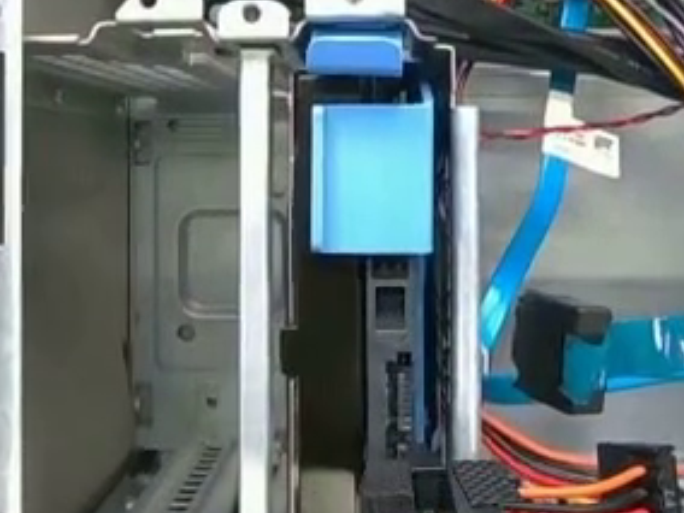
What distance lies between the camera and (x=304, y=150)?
17.1 centimetres

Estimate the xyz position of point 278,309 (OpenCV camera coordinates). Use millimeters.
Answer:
(-12, 9, 178)

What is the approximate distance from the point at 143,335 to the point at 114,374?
30 millimetres

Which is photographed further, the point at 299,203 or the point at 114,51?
the point at 114,51

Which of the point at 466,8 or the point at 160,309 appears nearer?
the point at 466,8

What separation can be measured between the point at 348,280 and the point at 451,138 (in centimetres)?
3.3

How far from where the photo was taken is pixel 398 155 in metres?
0.17

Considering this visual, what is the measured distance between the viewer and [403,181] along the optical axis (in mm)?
166

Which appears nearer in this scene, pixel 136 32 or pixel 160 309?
pixel 136 32

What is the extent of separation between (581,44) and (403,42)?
0.10 m

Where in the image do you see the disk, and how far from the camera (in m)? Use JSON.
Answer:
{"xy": [372, 172], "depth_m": 0.166}

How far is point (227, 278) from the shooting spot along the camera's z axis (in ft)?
1.07

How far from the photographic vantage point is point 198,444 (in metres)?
0.32

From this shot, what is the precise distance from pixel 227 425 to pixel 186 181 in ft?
0.27

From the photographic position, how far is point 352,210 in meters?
0.17

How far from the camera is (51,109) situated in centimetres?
24.2

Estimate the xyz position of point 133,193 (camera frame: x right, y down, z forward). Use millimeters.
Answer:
(-70, -21, 324)

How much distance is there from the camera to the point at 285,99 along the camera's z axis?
173 millimetres

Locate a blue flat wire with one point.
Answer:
(677, 352)
